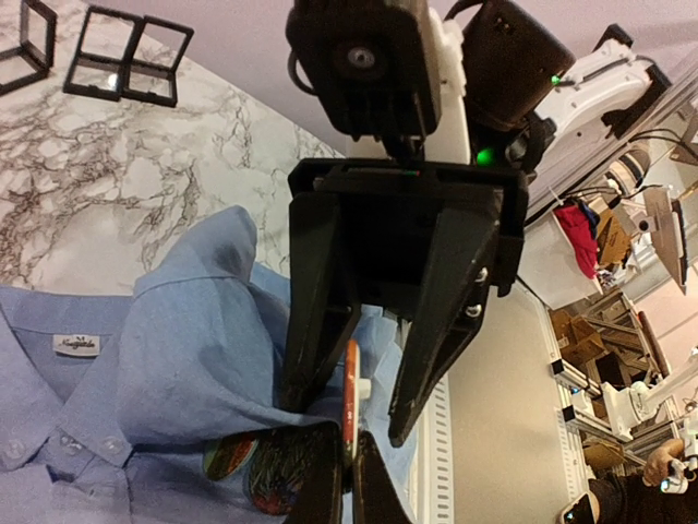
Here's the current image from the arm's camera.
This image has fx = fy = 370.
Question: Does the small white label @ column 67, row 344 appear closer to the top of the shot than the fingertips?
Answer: Yes.

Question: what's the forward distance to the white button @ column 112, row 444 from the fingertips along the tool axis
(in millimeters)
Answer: Close to 34 millimeters.

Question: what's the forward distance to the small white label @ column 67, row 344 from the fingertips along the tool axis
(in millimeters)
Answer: Close to 89 millimeters.

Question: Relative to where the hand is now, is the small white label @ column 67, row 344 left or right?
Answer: left

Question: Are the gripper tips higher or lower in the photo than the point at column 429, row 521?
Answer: In the photo, the gripper tips appear higher than the point at column 429, row 521.

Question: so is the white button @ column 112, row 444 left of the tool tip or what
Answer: yes

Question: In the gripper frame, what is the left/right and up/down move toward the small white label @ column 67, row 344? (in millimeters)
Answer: It's 184 millimeters to the left and 46 millimeters down.

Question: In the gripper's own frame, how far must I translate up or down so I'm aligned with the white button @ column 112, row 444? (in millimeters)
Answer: The gripper's vertical error to the white button @ column 112, row 444, expressed in its own frame, is 66 millimeters down.

